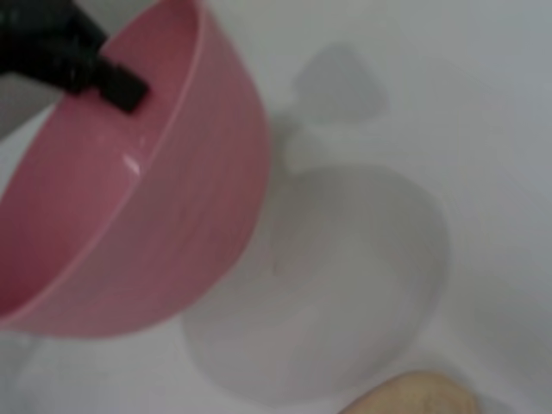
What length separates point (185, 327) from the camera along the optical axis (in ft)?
1.034

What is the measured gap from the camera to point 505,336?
225 mm

